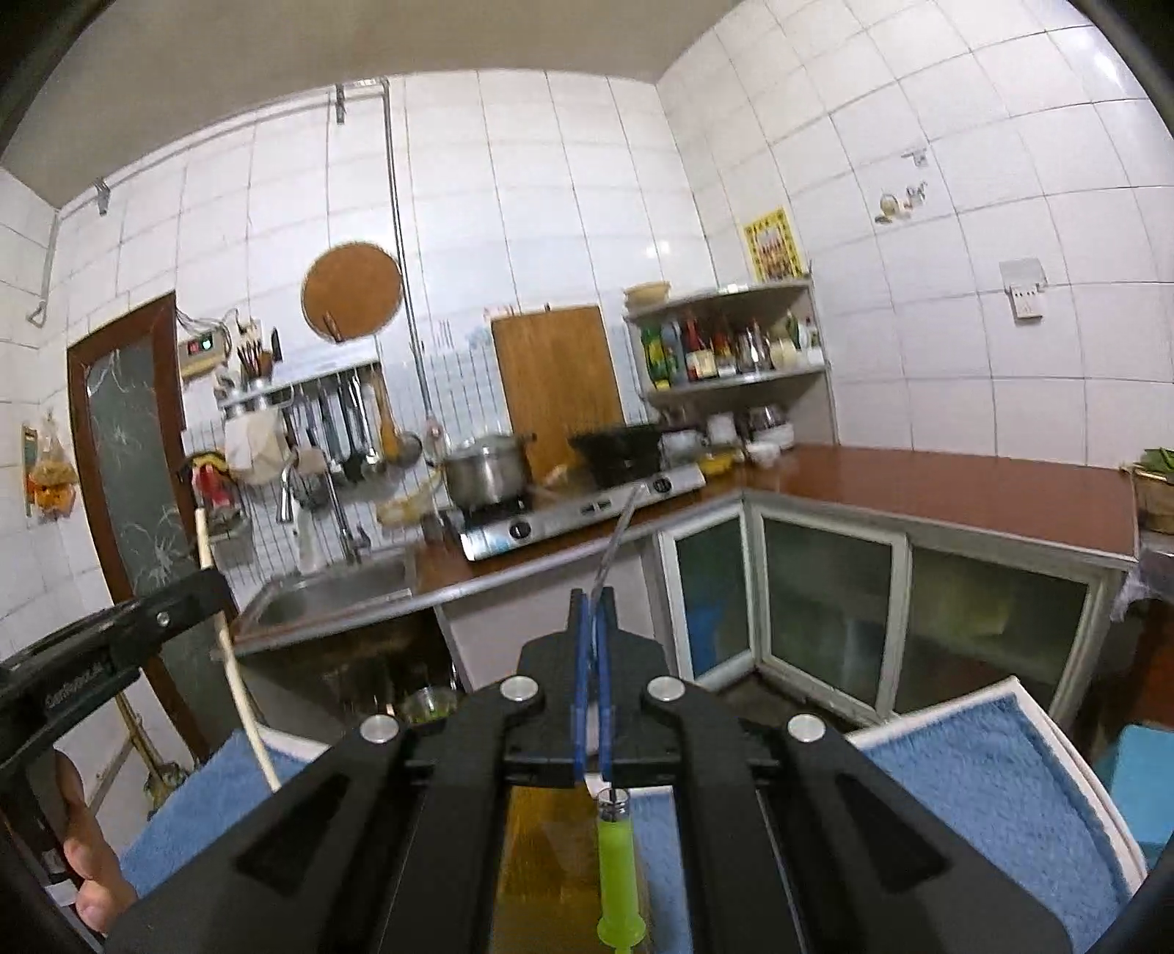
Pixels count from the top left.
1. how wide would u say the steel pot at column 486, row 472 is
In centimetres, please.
23.0 cm.
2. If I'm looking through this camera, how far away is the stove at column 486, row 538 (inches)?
41.8 in.
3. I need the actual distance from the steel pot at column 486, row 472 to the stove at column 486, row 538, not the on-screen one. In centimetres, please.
19.3 cm.
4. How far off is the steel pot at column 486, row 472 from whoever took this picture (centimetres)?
116.6 cm.
